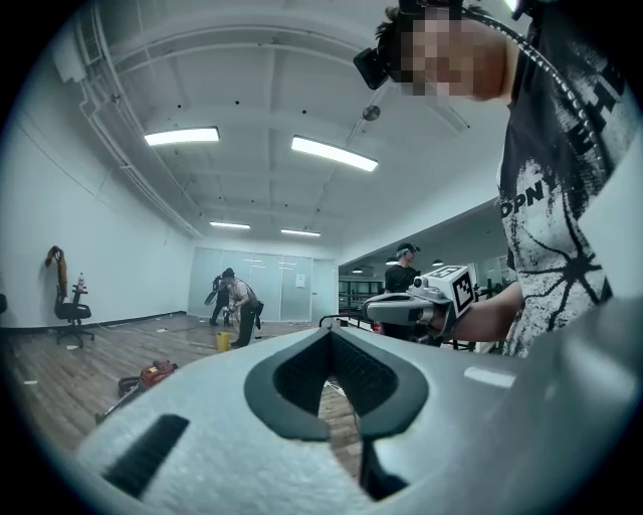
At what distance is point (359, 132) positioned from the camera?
218.2cm

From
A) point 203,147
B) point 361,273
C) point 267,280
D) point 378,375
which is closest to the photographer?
point 378,375

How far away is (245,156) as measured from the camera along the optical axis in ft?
8.904

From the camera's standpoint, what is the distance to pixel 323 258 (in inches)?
232.92

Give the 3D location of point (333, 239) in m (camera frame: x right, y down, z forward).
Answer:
(0.313, -0.656, 6.208)

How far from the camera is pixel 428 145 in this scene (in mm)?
2142

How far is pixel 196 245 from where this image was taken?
4692 mm

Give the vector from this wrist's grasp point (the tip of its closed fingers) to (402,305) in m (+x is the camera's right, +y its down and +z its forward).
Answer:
(0.100, 0.016, 0.085)

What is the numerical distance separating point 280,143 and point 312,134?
2.217 feet

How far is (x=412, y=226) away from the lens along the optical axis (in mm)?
2852

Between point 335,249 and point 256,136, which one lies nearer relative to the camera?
point 256,136

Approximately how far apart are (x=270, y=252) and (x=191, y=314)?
3684mm

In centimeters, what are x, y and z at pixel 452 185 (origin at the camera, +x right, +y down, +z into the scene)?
(209.2, -115.9, 194.3)

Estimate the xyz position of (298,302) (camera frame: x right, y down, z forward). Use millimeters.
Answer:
(-949, 1663, 5268)

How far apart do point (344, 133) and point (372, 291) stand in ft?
16.601

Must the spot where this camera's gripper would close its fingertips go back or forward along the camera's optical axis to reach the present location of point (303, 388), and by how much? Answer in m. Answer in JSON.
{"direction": "back", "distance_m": 0.040}

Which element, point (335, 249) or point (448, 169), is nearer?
point (448, 169)

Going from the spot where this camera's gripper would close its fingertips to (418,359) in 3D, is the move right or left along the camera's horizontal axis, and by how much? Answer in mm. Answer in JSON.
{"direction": "right", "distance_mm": 36}

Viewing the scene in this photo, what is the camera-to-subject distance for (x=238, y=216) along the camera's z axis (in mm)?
4922

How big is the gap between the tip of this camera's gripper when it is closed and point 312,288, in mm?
5599

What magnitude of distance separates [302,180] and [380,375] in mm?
4027

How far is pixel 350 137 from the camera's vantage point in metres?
2.242

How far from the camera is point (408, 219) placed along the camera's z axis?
294.0cm

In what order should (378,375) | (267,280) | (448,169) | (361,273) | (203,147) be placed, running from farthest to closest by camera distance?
(361,273)
(267,280)
(203,147)
(448,169)
(378,375)

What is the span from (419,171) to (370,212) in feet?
5.906

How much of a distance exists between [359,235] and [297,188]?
2336 millimetres
